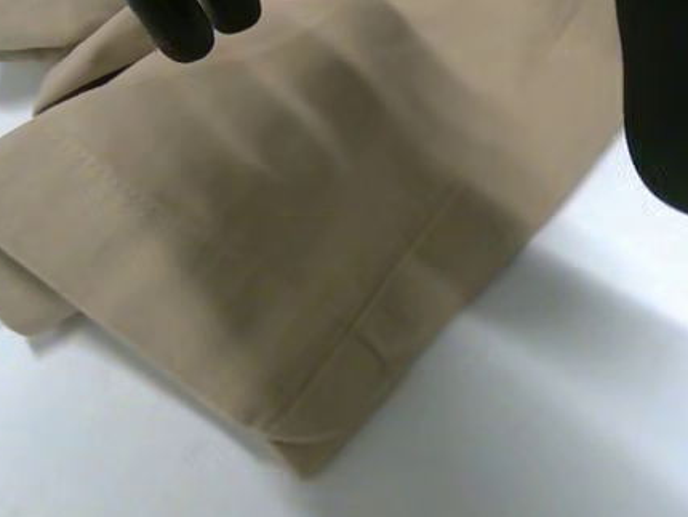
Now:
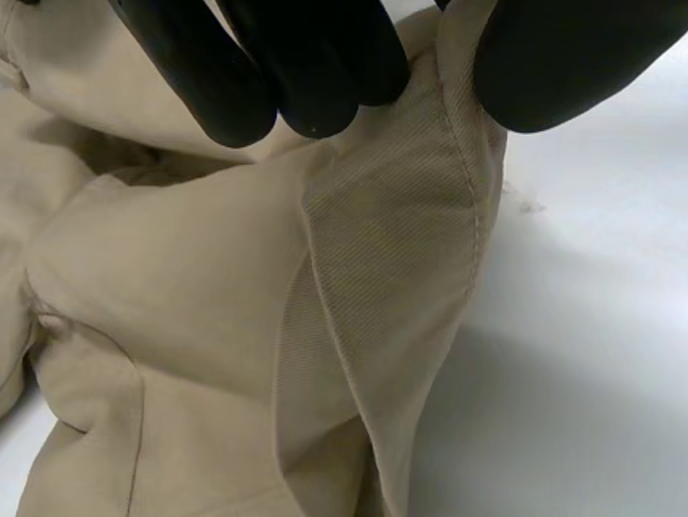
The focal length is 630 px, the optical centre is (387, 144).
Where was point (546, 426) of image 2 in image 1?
[510, 203]
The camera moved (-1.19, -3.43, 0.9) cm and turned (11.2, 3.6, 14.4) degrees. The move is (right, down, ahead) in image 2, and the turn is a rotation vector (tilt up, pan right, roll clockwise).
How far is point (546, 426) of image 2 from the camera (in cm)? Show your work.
Match in image 1: (510, 203)
Lens distortion: small
With the camera's turn undone = (510, 203) rotated by (-11.2, -3.6, -14.4) degrees = (500, 300)
Shift in y = 300 - 426 = -126 px
Pixels from centre = 300 - 144 = 156 px
Depth = (focal length * move down - pixels from centre * move ahead) / shift = (630 * (-3.43) - 156 * 0.9) / (-126) = (-2160.9 - 140.4) / (-126) = -2301.3 / (-126) = 18.3 cm
